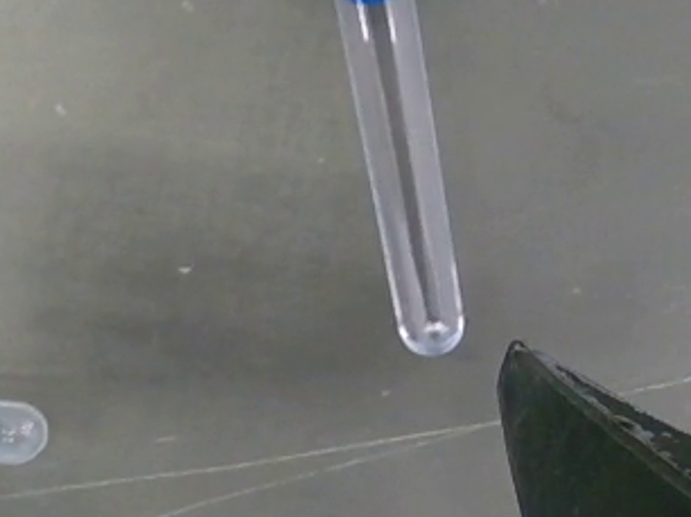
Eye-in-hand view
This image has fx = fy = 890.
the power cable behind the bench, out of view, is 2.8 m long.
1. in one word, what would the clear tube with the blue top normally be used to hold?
samples
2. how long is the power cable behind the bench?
2.8 m
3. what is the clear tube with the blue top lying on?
it's lying on a scratched grey surface.
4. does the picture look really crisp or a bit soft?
it looks a bit soft, without much fine detail.
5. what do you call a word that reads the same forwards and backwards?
a palindrome
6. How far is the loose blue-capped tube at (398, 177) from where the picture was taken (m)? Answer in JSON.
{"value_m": 0.17}
